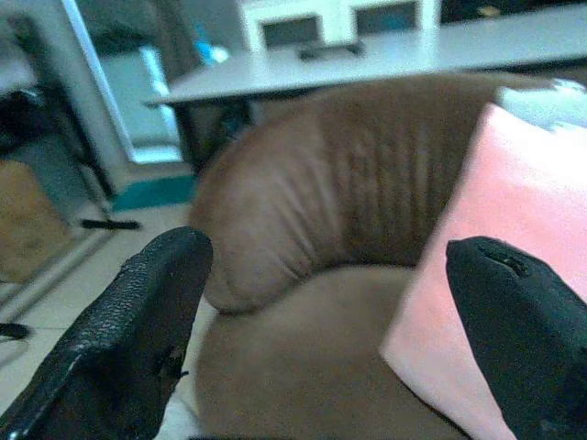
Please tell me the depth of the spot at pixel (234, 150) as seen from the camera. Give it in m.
The distance between the lens and the spot at pixel (234, 150) is 0.743 meters.
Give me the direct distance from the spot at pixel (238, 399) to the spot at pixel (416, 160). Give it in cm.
The distance from the spot at pixel (238, 399) to the spot at pixel (416, 160) is 51.5 centimeters.
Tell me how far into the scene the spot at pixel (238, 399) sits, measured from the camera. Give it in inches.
Along the camera's viewing axis, the spot at pixel (238, 399) is 23.1 inches out.
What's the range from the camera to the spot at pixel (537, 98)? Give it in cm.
Measured from the camera, the spot at pixel (537, 98) is 54.8 centimeters away.
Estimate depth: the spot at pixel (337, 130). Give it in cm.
In camera coordinates, the spot at pixel (337, 130) has a depth of 73.9 centimeters.
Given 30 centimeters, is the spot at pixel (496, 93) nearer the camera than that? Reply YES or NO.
NO
